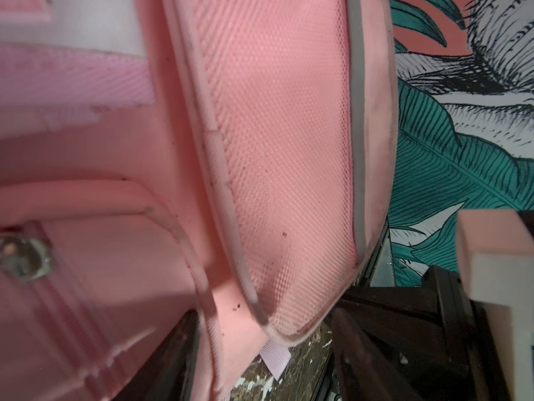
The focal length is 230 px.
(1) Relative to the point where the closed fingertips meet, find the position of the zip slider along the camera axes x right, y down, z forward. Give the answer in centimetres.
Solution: [-6.2, -3.6, -3.6]
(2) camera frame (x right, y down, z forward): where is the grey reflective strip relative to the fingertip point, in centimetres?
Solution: [6.5, -2.9, 5.4]
